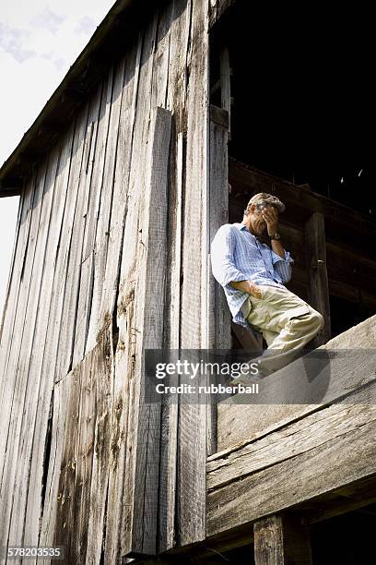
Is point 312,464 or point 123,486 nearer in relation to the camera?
point 312,464

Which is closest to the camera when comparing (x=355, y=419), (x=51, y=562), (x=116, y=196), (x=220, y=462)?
(x=355, y=419)

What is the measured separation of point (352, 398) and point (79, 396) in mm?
2878

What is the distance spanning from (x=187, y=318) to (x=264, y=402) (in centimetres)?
102

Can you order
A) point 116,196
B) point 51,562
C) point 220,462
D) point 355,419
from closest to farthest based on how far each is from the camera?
point 355,419 → point 220,462 → point 51,562 → point 116,196

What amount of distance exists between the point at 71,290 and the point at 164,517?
2.92m

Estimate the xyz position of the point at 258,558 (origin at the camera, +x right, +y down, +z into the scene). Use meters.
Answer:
(0.35, 1.36, 3.87)

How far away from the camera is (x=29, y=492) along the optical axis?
21.1ft

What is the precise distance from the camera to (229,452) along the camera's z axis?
4387 millimetres

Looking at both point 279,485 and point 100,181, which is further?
point 100,181

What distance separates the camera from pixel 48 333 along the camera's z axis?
7238 millimetres

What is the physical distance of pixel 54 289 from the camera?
295 inches

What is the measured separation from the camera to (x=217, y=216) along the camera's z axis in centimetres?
542

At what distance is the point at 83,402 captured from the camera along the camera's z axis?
592 cm

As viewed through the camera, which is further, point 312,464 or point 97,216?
point 97,216

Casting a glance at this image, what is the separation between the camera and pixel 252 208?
218 inches

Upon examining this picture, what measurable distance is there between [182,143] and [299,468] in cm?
295

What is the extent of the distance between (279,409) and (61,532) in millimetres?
2289

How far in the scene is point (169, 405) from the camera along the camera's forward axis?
4.94 meters

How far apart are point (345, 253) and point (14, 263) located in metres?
3.82

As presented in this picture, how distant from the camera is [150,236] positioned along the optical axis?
5.58 meters

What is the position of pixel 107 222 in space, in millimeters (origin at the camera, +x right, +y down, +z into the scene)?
(-692, -518, 6762)

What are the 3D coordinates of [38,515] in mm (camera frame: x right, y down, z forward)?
(-1158, 1800, 6098)
